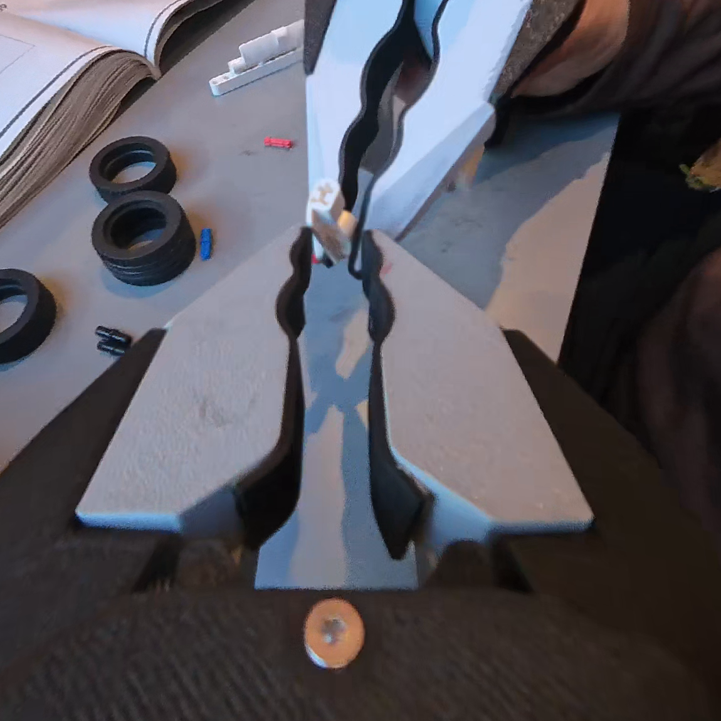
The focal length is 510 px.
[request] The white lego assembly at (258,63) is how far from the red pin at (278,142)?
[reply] 7.0 centimeters
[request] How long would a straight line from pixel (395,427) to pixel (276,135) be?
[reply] 25.0 centimeters
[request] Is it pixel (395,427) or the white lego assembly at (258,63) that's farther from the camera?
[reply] the white lego assembly at (258,63)
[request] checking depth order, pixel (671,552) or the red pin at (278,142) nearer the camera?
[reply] pixel (671,552)
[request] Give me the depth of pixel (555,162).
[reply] 26.4 centimeters
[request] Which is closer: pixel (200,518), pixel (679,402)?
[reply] pixel (200,518)
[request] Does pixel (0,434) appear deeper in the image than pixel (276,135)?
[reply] no
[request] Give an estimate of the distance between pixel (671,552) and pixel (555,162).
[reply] 24.7 centimeters
